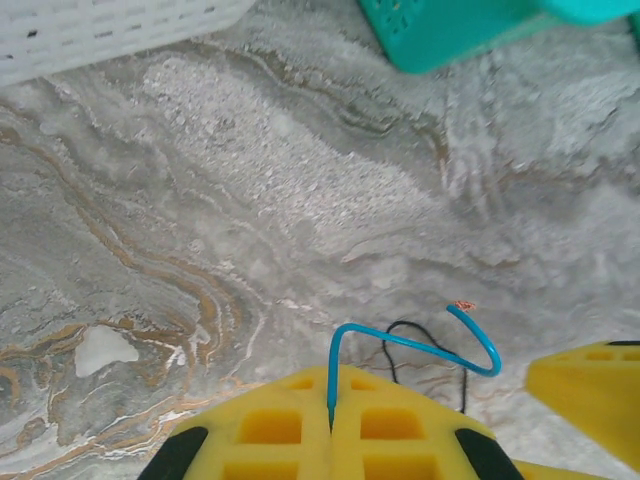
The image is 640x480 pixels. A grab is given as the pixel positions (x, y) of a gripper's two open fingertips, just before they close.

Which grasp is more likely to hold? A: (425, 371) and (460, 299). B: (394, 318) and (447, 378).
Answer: A

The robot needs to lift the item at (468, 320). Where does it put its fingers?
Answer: [[415, 392], [427, 306]]

